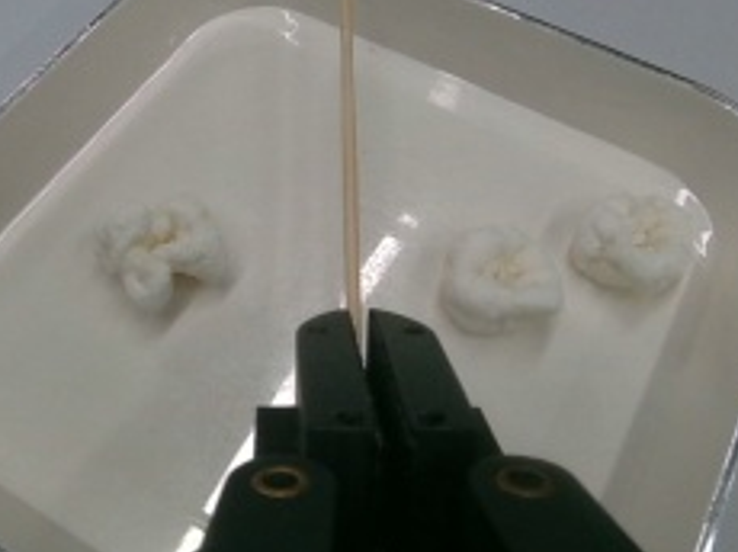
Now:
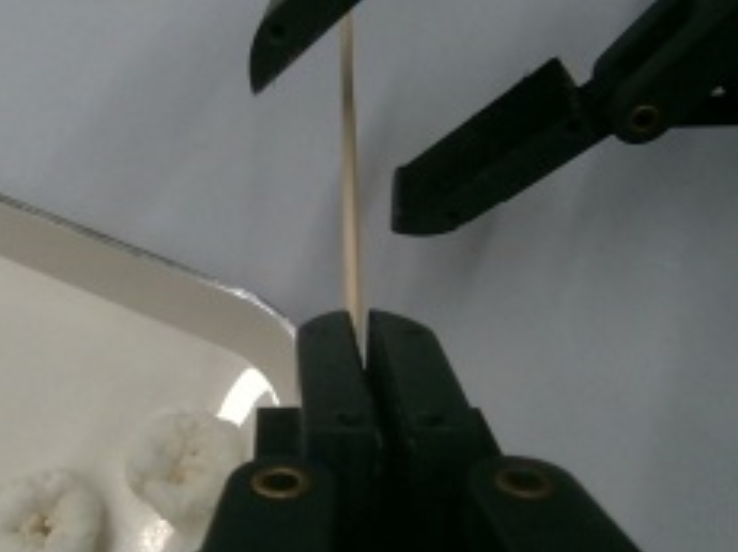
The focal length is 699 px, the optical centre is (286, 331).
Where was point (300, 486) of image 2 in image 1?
on the gripper
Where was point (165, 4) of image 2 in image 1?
out of view
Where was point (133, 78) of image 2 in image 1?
out of view
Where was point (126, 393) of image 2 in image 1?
[547, 181]
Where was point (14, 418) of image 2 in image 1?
[433, 191]
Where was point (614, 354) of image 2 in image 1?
out of view
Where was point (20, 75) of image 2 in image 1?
out of view
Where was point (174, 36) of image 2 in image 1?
out of view
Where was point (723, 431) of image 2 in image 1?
out of view
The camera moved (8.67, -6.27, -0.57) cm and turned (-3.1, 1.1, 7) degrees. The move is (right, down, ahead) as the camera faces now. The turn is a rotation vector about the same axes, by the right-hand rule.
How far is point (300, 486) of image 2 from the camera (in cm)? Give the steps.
In image 1: it moves with the camera, so can't triangulate
Depth: about 7.0 cm
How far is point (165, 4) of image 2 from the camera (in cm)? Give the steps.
In image 1: out of view, so can't triangulate
Depth: about 21.3 cm
